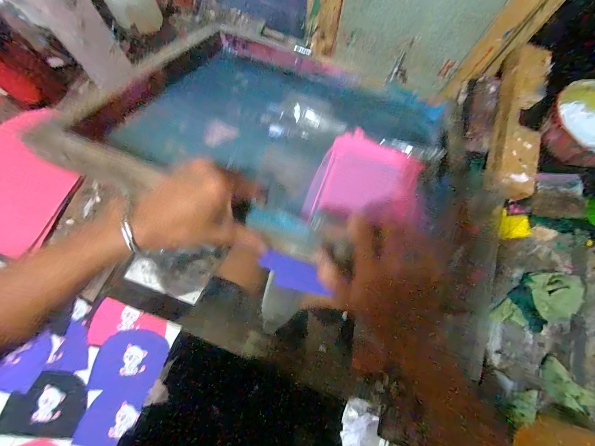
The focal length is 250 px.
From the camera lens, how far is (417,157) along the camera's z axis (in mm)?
443

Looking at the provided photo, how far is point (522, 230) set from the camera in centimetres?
49.0

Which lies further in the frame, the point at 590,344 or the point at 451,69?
the point at 451,69

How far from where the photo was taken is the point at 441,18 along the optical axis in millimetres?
522

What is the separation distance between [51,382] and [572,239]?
5.456 feet

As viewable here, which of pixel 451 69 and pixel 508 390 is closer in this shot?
pixel 508 390

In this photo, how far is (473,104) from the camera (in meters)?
0.566

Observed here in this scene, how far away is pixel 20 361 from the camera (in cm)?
91.0

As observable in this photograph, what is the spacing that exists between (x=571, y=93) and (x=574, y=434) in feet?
2.062

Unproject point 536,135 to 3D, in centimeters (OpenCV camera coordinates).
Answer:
(45.1, -16.6, 48.1)

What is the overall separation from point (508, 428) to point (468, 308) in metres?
0.172

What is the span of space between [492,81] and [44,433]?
172.4cm

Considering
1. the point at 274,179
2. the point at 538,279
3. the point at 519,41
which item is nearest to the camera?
the point at 274,179

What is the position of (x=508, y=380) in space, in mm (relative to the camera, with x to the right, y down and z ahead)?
(340, 254, 412)

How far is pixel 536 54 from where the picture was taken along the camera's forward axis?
1.782 feet

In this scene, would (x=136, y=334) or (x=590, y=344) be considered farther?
(x=136, y=334)

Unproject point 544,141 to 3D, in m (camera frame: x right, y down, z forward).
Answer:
(0.496, -0.163, 0.511)

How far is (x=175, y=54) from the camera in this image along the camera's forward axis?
1.616ft

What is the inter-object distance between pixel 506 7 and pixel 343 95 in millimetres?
323

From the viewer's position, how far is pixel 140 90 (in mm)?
400

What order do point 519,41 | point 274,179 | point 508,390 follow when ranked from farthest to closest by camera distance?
1. point 519,41
2. point 508,390
3. point 274,179

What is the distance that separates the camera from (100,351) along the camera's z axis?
38.65 inches

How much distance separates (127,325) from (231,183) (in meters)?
1.091
